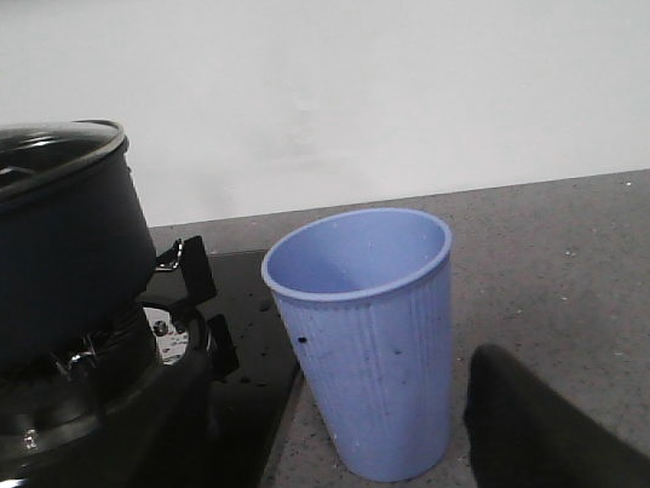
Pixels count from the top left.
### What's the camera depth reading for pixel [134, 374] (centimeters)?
The depth is 36.6 cm.

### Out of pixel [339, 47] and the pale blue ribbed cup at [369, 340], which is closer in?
The pale blue ribbed cup at [369, 340] is nearer.

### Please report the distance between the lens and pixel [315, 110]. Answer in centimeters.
The camera is 58.0 cm from pixel [315, 110].

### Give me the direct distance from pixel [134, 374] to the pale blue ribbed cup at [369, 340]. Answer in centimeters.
Best guess: 19.5 cm.

